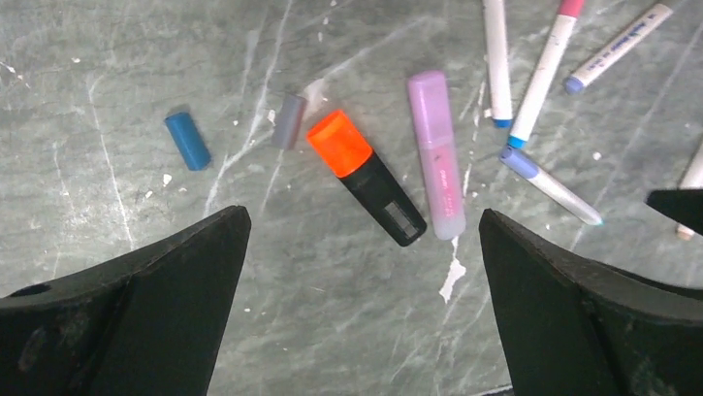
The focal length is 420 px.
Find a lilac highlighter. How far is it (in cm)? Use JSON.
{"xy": [426, 84], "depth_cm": 24.5}
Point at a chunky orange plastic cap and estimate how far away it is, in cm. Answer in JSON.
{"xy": [337, 141], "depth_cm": 24.0}
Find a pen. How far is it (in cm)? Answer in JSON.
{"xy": [517, 162], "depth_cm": 29.5}
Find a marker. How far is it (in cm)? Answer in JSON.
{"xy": [663, 10], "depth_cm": 29.8}
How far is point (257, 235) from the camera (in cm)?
26.0
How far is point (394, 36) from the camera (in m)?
0.25
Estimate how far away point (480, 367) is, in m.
0.37
